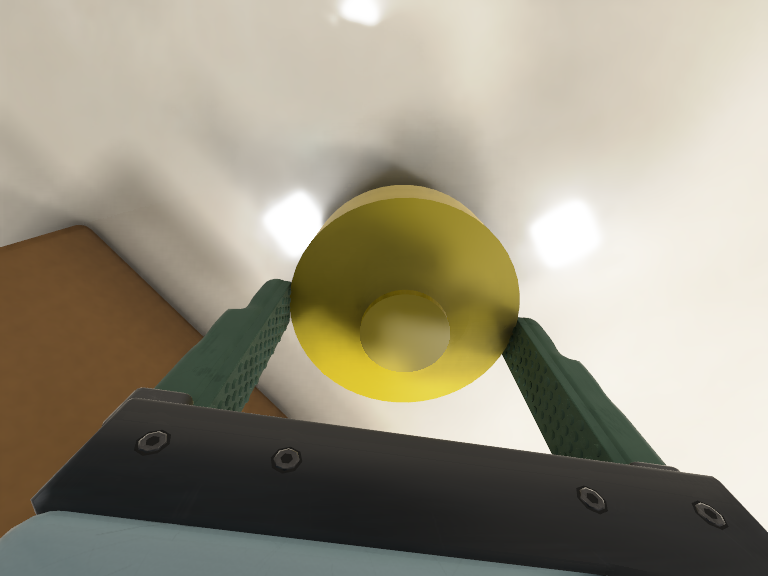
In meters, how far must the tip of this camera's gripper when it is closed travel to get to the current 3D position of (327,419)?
0.13

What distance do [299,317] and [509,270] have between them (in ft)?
0.29

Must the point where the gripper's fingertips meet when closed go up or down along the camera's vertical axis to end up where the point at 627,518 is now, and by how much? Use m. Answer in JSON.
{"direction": "down", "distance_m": 0.023}

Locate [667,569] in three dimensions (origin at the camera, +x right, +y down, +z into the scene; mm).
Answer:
(40, 40, 49)

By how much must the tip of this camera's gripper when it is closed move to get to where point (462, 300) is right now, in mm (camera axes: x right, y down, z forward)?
(23, -9, -18)

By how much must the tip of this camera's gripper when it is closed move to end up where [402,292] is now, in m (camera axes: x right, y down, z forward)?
(-0.001, -0.012, -0.026)

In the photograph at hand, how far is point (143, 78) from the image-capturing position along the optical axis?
16.4cm

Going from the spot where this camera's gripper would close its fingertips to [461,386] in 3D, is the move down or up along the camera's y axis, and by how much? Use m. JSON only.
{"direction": "down", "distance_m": 0.032}

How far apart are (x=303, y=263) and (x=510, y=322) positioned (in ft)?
0.29

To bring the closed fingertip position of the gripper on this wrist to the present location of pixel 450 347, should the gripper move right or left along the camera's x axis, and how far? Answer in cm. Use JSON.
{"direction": "right", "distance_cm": 1.9}

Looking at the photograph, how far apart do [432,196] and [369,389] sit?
90 millimetres

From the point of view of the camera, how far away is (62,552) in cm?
3.9

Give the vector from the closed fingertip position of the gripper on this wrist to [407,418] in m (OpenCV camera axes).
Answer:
(0.009, 0.079, 0.094)

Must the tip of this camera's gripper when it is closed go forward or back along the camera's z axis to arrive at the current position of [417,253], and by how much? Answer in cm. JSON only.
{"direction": "back", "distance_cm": 2.3}

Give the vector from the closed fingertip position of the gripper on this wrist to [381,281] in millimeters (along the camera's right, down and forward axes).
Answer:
(-8, -16, -23)

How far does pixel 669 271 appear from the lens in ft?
0.65

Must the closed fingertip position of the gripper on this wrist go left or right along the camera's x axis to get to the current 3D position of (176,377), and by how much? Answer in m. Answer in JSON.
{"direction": "left", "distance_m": 0.058}

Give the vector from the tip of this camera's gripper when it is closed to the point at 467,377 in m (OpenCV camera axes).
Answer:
(0.030, 0.027, 0.005)

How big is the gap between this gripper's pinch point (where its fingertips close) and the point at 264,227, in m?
0.10

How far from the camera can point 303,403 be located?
0.24 meters
